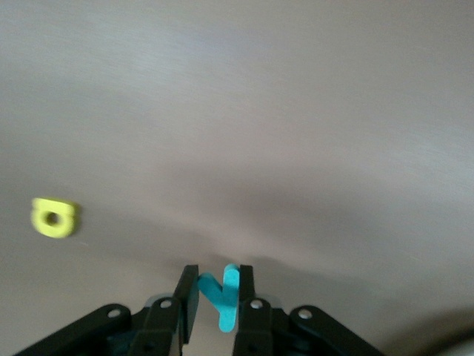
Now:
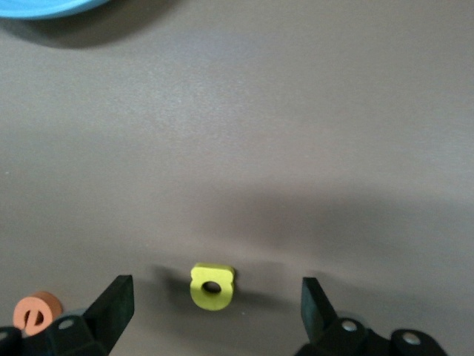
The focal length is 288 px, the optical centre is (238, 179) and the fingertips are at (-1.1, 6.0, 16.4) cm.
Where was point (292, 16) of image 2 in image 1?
out of view
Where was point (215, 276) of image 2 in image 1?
[55, 208]
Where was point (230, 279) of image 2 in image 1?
[71, 213]
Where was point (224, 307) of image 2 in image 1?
[63, 236]
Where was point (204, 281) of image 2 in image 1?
[45, 211]
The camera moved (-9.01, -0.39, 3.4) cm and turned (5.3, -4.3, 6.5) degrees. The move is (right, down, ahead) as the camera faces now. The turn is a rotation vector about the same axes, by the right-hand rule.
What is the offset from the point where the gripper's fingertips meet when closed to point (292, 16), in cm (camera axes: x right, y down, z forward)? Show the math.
Match in image 1: out of view, so can't triangulate
Estimated depth ≈ 15.4 cm
Right of the camera = (x − centre x) × depth ÷ focal length = (292 − 238) × 15.4 ÷ 288 = 2.9 cm
Down from the camera = (y − centre y) × depth ÷ focal length = (16 − 179) × 15.4 ÷ 288 = -8.7 cm
From the fingertips = (right, down, depth) − fingertips = (2.9, -8.7, 15.4) − (-1.1, 6.0, 16.4) = (4.0, -14.7, -1.0) cm
Between the fingers? no
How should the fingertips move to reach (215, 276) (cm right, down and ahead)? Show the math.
Match in image 1: (55, 208)
Lens distortion: small
With the camera's turn undone = (55, 208) rotated by (-5.3, 4.3, -6.5) degrees = (87, 252)
Parallax in x = 87 − 215 = -128 px
Pixels from centre = 87 − 238 = -151 px
Depth = (focal length × move right − pixels from centre × move ahead) ÷ parallax = (288 × (-9.01) − (-151) × 3.4) ÷ (-128) = (-2594.88 − (-513.4)) ÷ (-128) = -2081.48 ÷ (-128) = 16.3 cm
Right of the camera = (x − centre x) × depth ÷ focal length = (215 − 238) × 16.3 ÷ 288 = -1.3 cm
Down from the camera = (y − centre y) × depth ÷ focal length = (276 − 179) × 16.3 ÷ 288 = 5.5 cm
From the fingertips = (right, down, depth) − fingertips = (-1.3, 5.5, 16.3) − (-1.1, 6.0, 16.4) = (-0.2, -0.5, -0.1) cm
Between the fingers? yes
